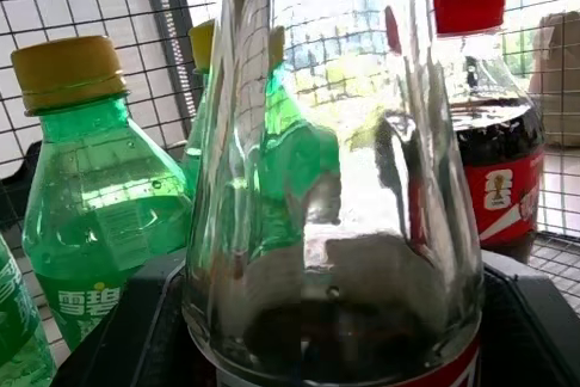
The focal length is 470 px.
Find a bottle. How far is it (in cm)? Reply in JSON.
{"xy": [108, 206], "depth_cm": 14.0}
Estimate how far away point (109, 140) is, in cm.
14.4
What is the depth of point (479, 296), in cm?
6.9
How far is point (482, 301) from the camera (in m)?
0.071
